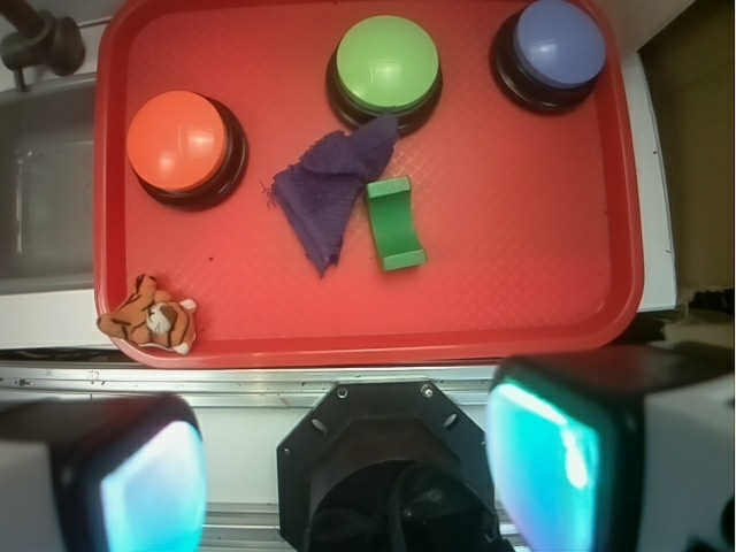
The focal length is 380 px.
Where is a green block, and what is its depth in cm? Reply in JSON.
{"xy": [396, 222], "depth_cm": 27.2}
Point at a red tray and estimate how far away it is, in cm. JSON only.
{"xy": [529, 288], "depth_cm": 28.4}
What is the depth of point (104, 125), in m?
0.274
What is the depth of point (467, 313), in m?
0.283
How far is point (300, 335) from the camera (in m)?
0.282
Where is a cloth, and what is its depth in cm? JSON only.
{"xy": [328, 190], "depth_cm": 26.7}
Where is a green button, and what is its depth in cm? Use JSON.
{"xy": [389, 63], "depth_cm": 25.0}
